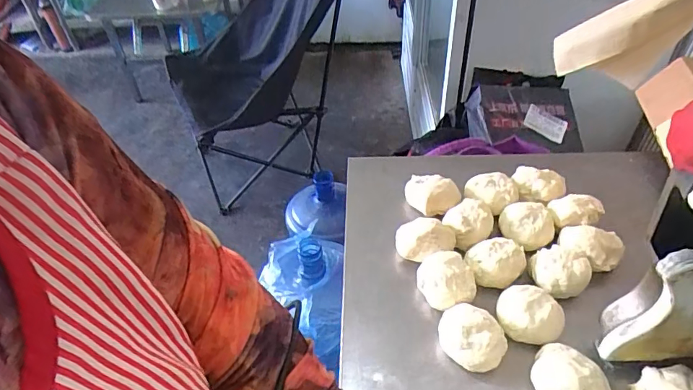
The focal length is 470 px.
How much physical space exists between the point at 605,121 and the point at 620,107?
0.066m

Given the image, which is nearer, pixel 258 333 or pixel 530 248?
pixel 258 333

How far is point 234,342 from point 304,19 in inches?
55.13

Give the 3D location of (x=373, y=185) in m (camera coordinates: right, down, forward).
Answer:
(0.042, -0.015, 0.725)

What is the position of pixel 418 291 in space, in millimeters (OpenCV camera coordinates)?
(90, 121, 588)

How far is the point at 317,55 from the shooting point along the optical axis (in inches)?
100.51

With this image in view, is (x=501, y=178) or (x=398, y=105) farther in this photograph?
(x=398, y=105)

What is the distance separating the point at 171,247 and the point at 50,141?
3.23 inches

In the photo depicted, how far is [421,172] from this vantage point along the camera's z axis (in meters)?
0.714

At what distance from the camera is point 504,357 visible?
1.658ft

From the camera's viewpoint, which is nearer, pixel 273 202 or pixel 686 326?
pixel 686 326

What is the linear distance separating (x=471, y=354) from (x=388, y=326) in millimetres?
105

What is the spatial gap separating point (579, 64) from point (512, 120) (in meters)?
0.734

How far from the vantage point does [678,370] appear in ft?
1.511

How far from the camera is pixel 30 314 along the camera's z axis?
17.7 centimetres

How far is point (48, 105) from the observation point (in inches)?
8.44

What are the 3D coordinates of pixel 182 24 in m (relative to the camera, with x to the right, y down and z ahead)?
(-0.702, -0.729, 2.005)

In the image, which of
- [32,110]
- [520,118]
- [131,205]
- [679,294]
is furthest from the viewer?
[520,118]

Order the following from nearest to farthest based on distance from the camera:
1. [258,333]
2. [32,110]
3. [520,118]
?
[32,110] < [258,333] < [520,118]

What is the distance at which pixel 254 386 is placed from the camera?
309 mm

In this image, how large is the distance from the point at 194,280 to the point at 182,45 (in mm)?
2015

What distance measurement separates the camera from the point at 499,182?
2.172 ft

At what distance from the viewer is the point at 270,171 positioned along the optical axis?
184.3 centimetres
